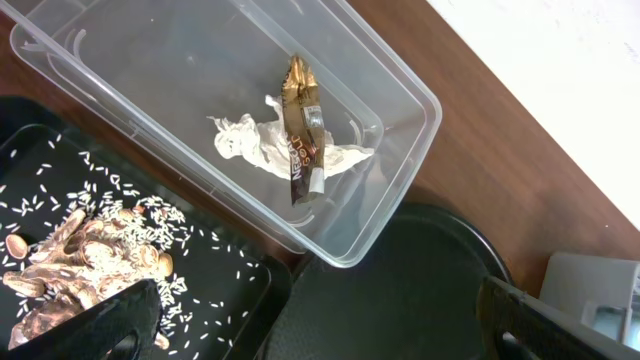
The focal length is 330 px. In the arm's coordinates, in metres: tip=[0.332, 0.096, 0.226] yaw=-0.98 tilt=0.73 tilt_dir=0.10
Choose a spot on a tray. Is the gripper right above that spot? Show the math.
Tray: at (238, 281)
Spot straight below the gripper: (224, 253)
Error right in the picture ≈ 0.015 m
Error up in the picture ≈ -0.026 m
Picture right, in the arm's axes = (cos(yaw), sin(yaw)) = (cos(-0.98), sin(-0.98)) = (0.557, -0.830)
Picture up, in the arm's axes = (-sin(yaw), cos(yaw)) = (0.830, 0.557)
Move = error right × picture right + error up × picture up = 0.015 × (0.557, -0.830) + (-0.026) × (0.830, 0.557) = (-0.013, -0.027) m
Goal = tip + move = (0.332, 0.096) + (-0.013, -0.027) = (0.319, 0.069) m
Distance to move = √((-0.013)² + (-0.027)²) = 0.030 m
Lined up (within 0.02 m)? 0.030 ≥ 0.02, so no
